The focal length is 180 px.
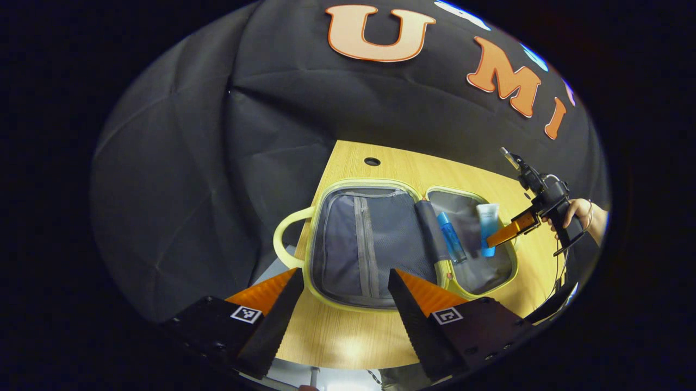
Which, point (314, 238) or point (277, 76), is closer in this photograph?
point (314, 238)

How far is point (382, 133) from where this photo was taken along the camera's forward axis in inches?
24.78

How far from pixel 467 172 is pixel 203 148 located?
1042 mm

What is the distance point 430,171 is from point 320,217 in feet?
1.594

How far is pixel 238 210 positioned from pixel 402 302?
79.3 centimetres

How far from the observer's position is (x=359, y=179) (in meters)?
0.399

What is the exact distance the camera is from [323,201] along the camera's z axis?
0.350 meters

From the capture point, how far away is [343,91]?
487 mm

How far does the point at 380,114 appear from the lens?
0.553 metres

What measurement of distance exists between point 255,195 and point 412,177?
69.0 cm

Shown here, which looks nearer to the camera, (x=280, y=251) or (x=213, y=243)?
(x=280, y=251)

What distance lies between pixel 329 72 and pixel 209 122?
44.7cm

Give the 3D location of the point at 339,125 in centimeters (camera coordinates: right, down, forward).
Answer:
(-2.8, -32.9, 62.4)

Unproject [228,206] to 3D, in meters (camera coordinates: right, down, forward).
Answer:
(-0.498, 0.036, 0.613)

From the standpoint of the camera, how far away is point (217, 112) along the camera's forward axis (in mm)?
416

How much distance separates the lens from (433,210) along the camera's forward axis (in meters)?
0.344

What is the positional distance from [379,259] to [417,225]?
0.121m

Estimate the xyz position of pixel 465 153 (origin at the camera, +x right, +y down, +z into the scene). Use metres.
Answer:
(0.521, -0.225, 0.611)

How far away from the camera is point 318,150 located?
0.730m

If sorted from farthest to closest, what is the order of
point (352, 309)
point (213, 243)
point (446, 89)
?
1. point (213, 243)
2. point (446, 89)
3. point (352, 309)

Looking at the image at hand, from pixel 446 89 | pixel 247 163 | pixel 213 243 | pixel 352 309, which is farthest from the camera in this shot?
pixel 247 163

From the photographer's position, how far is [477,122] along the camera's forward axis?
18.19 inches

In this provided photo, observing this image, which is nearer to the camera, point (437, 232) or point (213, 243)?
point (437, 232)
